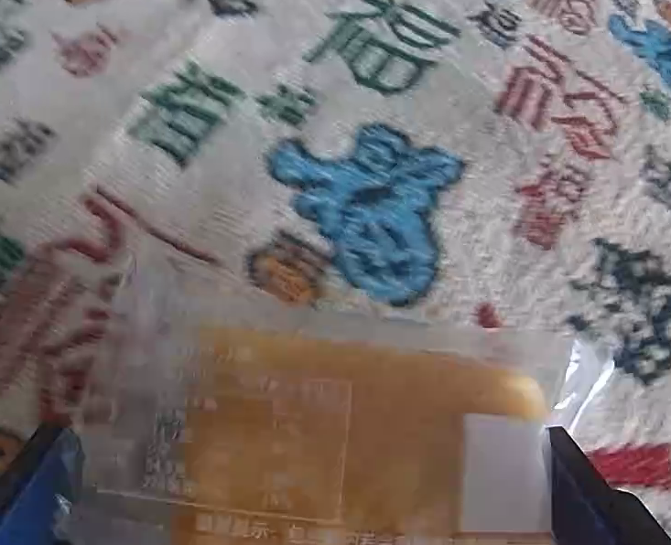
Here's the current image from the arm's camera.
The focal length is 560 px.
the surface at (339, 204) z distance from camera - 16.5 cm
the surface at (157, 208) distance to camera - 15.7 cm
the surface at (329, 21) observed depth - 19.6 cm
